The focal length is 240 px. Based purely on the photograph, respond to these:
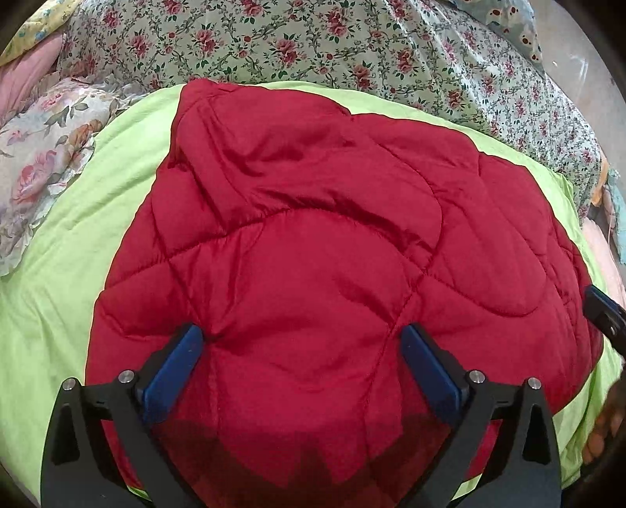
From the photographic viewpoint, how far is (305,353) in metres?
0.09

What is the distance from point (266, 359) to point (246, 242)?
0.05 m

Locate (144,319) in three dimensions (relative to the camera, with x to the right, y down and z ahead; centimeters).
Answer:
(-7.4, 3.0, 9.2)

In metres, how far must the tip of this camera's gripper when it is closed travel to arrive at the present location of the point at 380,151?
0.12

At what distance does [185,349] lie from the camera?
83 mm

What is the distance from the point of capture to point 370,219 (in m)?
0.12

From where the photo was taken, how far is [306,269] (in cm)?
10.4

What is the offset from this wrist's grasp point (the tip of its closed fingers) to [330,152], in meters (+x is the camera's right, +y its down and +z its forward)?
(0.017, -0.096, 0.003)

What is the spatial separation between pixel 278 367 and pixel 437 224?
0.363 feet

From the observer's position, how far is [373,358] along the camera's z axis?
94mm

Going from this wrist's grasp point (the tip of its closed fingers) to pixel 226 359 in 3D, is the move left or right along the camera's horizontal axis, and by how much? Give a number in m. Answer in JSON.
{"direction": "left", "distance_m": 0.033}

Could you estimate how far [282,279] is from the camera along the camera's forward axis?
102 mm

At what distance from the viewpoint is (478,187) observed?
0.15 metres

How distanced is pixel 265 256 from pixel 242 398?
6.3 centimetres

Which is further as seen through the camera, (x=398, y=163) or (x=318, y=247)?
(x=398, y=163)

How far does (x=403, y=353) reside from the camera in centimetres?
9.4

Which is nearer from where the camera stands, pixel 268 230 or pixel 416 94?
pixel 268 230

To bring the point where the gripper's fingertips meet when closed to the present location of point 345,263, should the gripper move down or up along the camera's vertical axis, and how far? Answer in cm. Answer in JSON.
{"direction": "up", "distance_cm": 3.1}

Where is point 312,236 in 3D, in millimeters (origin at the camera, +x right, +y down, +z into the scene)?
(5, -9, 112)

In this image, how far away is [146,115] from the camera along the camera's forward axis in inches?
11.33

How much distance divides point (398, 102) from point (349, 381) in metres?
0.51

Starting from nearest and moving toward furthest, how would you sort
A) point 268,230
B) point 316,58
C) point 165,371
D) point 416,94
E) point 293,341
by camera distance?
point 165,371 < point 293,341 < point 268,230 < point 316,58 < point 416,94

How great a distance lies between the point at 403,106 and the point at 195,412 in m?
0.52

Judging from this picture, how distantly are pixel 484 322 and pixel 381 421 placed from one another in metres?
0.07

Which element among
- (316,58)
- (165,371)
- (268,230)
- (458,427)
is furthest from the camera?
(316,58)

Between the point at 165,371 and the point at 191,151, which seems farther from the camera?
the point at 191,151

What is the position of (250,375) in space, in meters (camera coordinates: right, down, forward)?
(-0.021, 0.050, 0.090)
